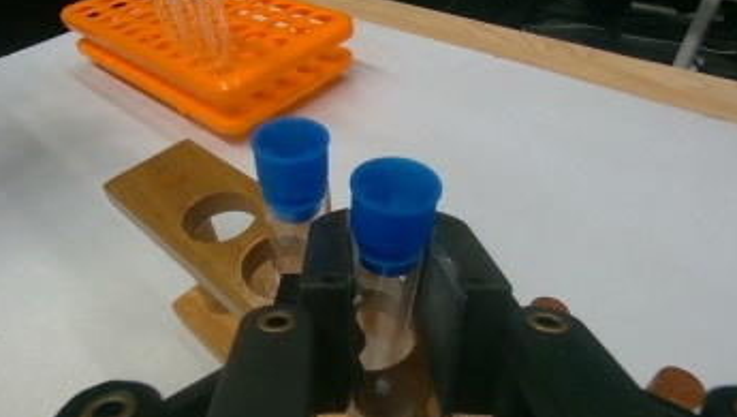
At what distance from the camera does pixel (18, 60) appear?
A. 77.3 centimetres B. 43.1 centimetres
B.
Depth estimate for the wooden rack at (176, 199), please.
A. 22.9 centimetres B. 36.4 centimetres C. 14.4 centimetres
C.
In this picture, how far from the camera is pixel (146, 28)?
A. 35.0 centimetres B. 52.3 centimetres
A.
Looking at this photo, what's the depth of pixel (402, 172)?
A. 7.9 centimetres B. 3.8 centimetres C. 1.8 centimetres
A.
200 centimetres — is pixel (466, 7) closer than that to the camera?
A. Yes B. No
A.
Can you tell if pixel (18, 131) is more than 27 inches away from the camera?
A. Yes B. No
B.
